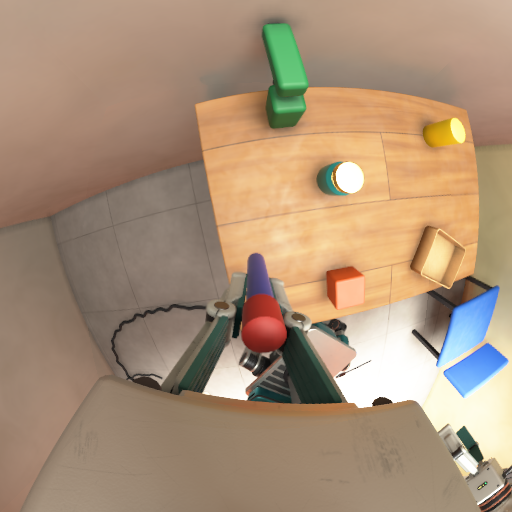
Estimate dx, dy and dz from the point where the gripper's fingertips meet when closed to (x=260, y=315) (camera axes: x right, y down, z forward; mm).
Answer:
(2, -4, -69)

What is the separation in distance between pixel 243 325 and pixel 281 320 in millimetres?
18

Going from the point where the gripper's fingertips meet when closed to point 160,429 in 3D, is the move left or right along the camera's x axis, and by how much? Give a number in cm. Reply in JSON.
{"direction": "left", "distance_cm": 2.0}

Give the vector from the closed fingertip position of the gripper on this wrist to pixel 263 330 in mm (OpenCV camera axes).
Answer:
(4, 2, -71)

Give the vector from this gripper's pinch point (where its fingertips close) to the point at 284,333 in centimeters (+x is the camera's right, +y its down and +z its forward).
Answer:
(1.4, 0.5, -6.8)

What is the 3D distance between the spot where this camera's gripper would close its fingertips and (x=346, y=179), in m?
0.225

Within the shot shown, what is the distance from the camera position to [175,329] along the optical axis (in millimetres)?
1432

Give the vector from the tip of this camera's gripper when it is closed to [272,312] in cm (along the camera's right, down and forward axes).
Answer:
(0.8, -0.5, -6.5)

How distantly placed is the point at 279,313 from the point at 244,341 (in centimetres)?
2.3

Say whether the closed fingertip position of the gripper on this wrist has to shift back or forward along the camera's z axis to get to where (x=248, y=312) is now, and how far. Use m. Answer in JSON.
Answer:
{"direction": "back", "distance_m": 0.061}

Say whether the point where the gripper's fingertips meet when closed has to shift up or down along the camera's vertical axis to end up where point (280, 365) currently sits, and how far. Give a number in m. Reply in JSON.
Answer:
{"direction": "down", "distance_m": 0.425}

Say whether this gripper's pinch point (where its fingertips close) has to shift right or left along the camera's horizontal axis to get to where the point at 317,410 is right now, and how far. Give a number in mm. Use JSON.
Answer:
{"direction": "right", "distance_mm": 17}

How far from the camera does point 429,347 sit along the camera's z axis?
1234 millimetres

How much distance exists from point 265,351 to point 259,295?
32 millimetres

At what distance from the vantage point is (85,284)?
133.6cm

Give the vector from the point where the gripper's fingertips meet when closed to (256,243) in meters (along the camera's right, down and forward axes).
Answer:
(0.001, -0.055, 0.233)

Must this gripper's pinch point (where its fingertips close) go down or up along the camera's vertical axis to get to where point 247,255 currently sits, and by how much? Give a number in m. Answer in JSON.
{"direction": "up", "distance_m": 0.033}

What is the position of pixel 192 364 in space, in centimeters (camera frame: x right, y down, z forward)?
(-2.4, 4.2, 7.5)

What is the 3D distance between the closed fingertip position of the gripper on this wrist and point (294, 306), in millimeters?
290

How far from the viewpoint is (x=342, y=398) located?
7.5cm
